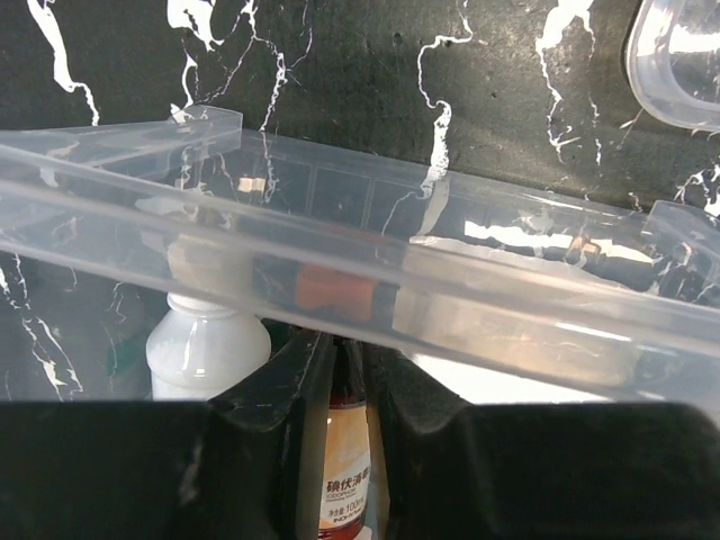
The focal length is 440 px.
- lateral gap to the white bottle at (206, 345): Left: 4.9 cm.
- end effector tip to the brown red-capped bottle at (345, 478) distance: 5.5 cm.
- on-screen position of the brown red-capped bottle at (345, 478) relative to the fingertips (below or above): Below.
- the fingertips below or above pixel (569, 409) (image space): Above.
